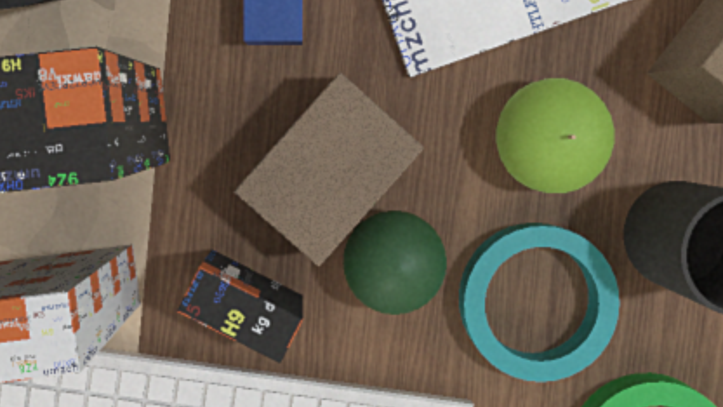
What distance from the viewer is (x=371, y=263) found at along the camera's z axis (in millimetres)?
595

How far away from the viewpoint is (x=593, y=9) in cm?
64.1

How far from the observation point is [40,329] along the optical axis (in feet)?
1.550

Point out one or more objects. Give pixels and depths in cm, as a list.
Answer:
- block (273, 11): 60.4 cm

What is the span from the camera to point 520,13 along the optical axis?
0.638 m

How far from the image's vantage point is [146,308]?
0.652m

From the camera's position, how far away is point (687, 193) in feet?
1.981
